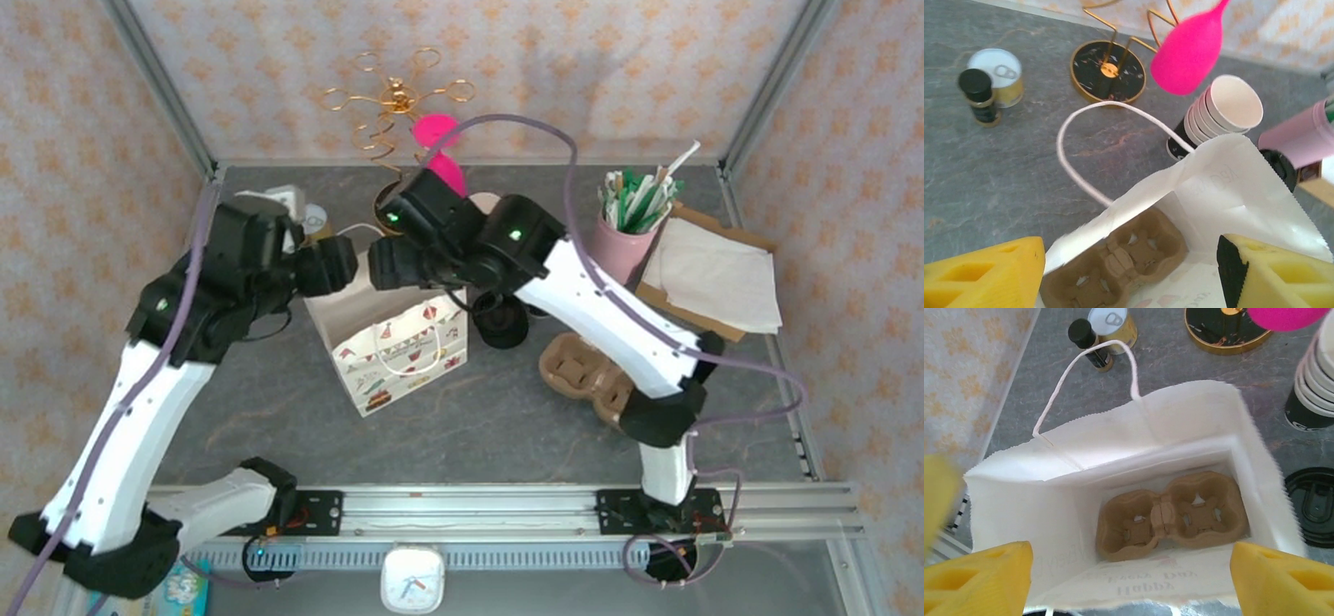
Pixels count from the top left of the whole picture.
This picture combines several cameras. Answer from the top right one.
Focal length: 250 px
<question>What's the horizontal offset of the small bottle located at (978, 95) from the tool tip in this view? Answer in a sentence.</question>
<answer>The lateral offset of the small bottle located at (978, 95) from the gripper fingertips is 203 millimetres left.</answer>
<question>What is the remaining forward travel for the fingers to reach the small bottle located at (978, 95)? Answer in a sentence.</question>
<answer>The small bottle located at (978, 95) lies ahead of the gripper tips, along the gripper axis, by 265 millimetres.</answer>
